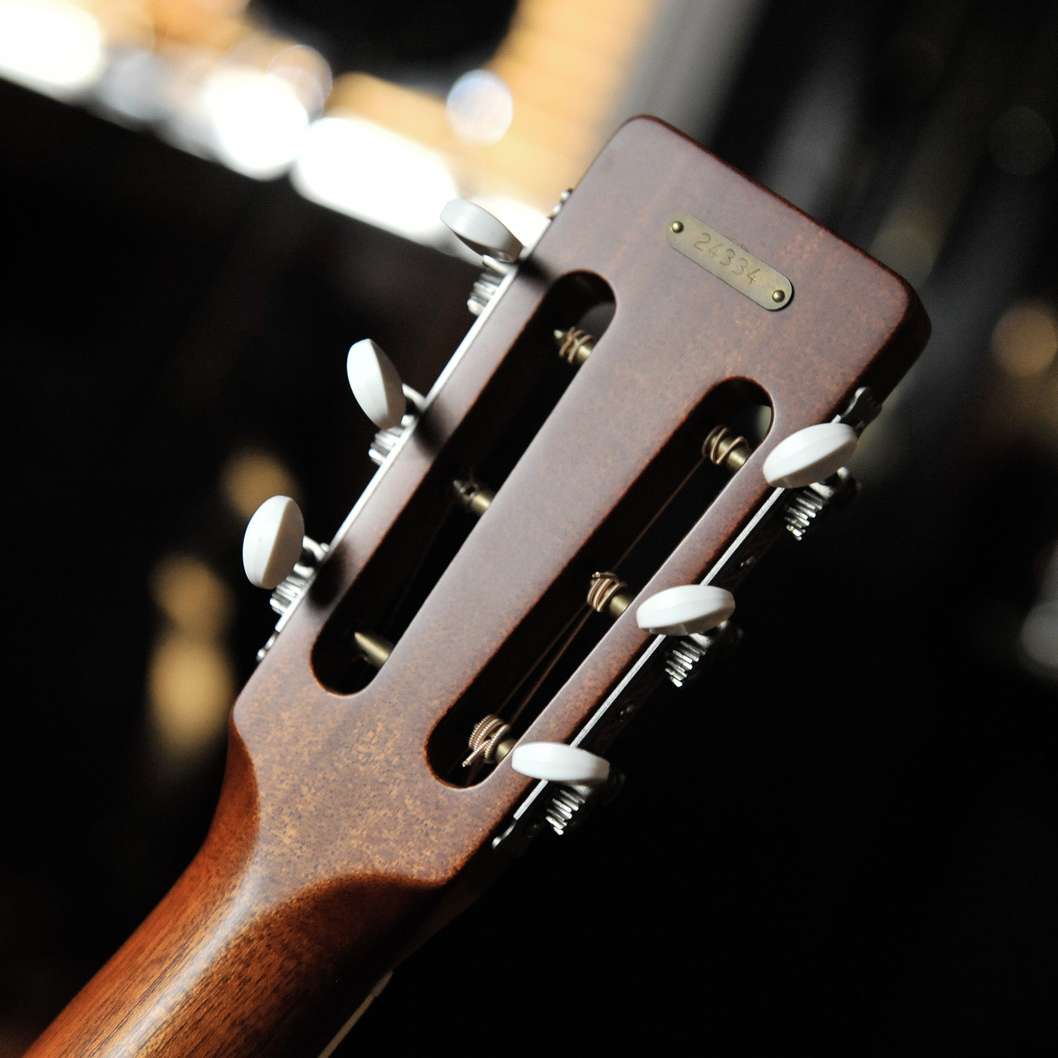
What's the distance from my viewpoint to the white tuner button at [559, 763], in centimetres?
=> Roughly 23.0cm from the viewpoint.
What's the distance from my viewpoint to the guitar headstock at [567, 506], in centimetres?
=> Roughly 24.7cm from the viewpoint.
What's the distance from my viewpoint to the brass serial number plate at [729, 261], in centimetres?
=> Roughly 24.0cm from the viewpoint.
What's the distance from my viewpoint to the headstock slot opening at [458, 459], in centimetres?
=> Roughly 26.2cm from the viewpoint.
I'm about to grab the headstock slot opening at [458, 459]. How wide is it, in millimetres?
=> Something like 19mm.
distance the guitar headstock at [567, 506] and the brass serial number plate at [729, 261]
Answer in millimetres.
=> Just about 52mm.
